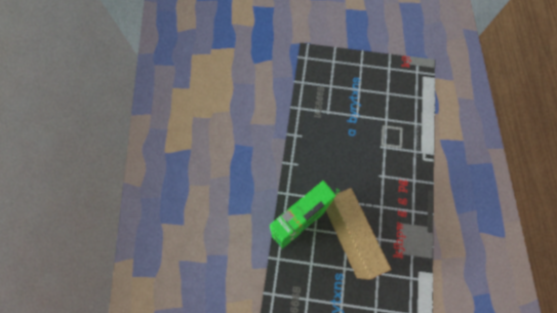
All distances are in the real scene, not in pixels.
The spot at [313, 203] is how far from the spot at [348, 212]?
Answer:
Approximately 68 millimetres.
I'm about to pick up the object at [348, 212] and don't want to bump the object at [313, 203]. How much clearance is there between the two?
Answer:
Approximately 6 millimetres.
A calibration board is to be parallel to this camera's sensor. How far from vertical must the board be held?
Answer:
Approximately 73 degrees.
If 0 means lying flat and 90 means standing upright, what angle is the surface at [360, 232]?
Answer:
Approximately 0 degrees.
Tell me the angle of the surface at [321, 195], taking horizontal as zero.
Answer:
Approximately 0 degrees.
